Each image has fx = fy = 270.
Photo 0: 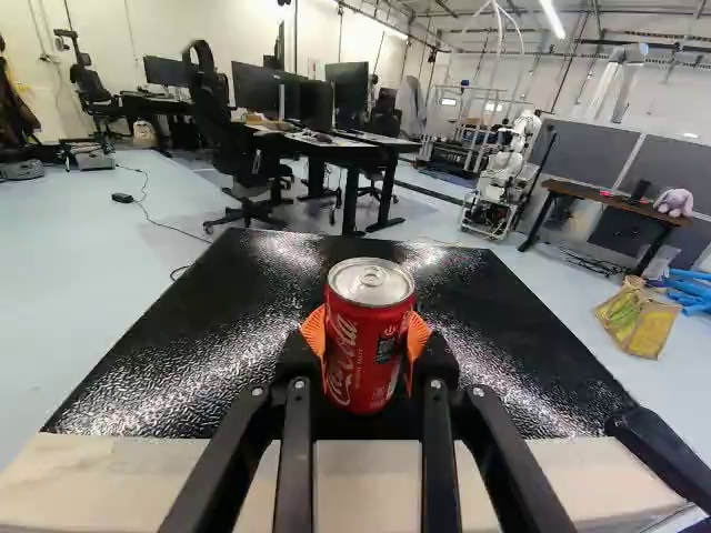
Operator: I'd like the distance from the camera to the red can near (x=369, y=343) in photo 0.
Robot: 156 mm
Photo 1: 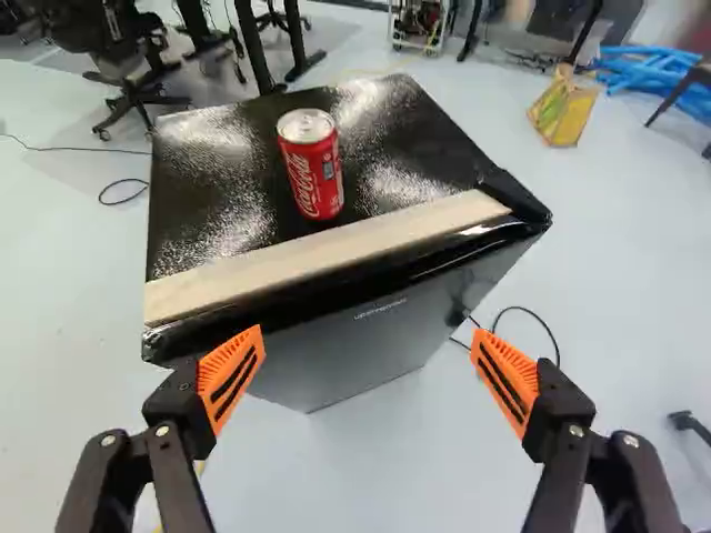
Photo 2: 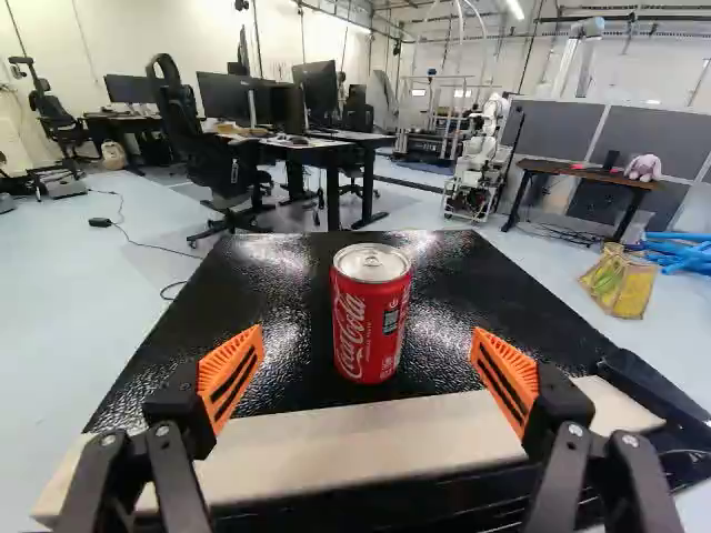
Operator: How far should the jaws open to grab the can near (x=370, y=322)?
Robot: 56 mm
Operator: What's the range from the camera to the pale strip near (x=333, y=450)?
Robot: 181 mm
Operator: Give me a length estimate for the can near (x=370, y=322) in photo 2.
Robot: 114 mm
